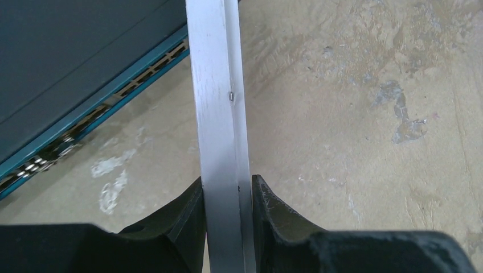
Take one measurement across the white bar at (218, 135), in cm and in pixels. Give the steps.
Physical span ≈ 2.4 cm
Endpoints: (198, 137), (246, 134)
Apparent span = √((246 - 198)² + (137 - 134)²) = 48 px
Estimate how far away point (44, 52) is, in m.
0.129
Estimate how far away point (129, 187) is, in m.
0.178
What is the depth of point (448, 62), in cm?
21.5
